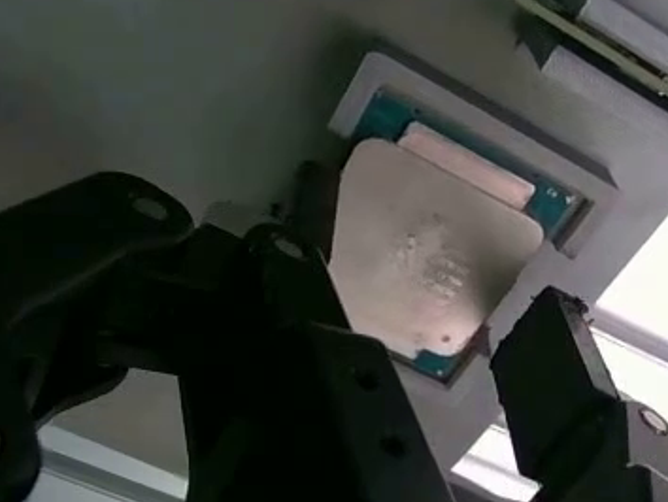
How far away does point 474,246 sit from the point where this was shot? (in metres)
0.152 metres
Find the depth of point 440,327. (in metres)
0.162 metres
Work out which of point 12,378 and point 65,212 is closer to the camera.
point 12,378
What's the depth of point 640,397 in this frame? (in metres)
0.192 metres
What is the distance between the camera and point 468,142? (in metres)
0.147 metres
